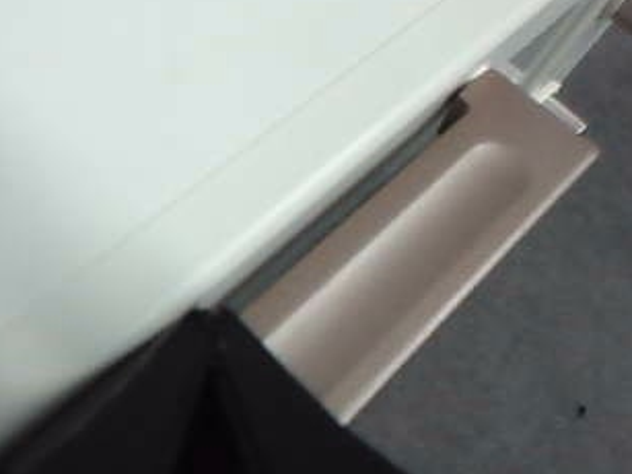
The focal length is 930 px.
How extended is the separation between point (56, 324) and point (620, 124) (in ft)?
1.295

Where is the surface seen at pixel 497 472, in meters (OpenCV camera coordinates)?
(0.064, 0.084, 0.357)

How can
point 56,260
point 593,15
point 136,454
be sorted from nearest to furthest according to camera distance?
point 136,454 < point 56,260 < point 593,15

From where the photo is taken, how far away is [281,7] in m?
0.159

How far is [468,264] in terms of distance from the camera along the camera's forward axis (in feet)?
0.541

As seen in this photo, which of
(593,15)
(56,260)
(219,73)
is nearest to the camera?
(56,260)

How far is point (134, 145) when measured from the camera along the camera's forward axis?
13.8cm

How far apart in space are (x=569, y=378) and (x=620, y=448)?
3.0cm

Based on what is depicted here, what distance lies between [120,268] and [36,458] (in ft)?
0.088

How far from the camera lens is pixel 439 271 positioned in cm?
16.3

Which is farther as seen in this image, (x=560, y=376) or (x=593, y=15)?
(x=560, y=376)

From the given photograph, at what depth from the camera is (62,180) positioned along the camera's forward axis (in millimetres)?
132

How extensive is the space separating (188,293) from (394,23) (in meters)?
0.065

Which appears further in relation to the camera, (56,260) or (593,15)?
(593,15)

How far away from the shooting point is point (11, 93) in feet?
0.446

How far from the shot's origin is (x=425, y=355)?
14.66 inches

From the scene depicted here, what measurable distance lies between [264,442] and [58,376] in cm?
3.8

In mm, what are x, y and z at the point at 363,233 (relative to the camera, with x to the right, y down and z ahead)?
(8, -1, 161)

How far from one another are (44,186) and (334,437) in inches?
2.37

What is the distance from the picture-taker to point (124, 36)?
0.147 metres

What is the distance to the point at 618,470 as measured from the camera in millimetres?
373

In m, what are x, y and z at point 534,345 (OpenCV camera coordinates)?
(0.085, 0.042, 0.389)

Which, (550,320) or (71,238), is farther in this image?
(550,320)
